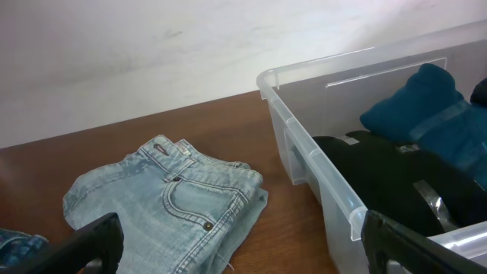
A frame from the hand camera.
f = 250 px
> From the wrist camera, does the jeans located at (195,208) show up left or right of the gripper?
Left
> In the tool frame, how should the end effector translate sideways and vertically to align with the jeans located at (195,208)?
Left by 5.5 cm / down by 11.9 cm
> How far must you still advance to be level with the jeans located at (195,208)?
14.1 cm
